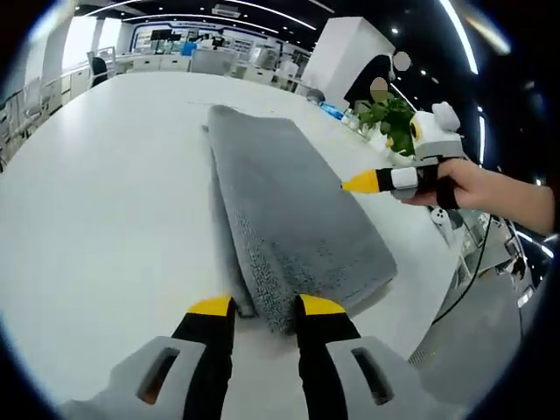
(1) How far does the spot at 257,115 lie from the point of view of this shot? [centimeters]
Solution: I'd say 40.1 centimeters.
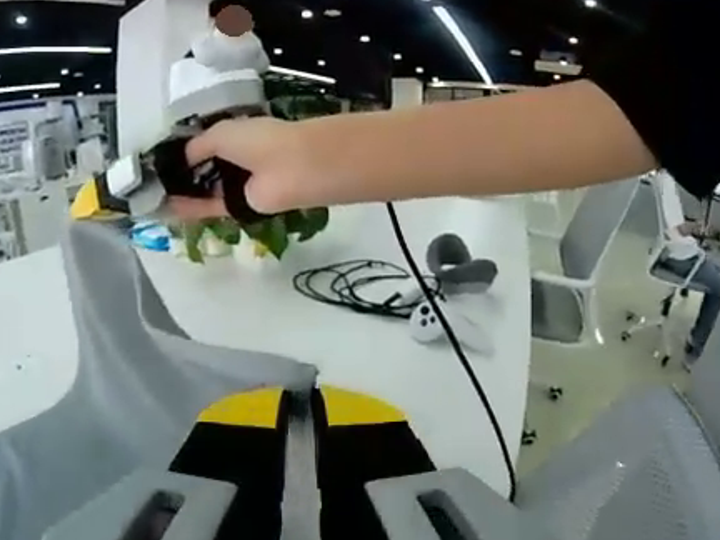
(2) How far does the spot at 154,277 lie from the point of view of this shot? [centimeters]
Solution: I'd say 66.5 centimeters.
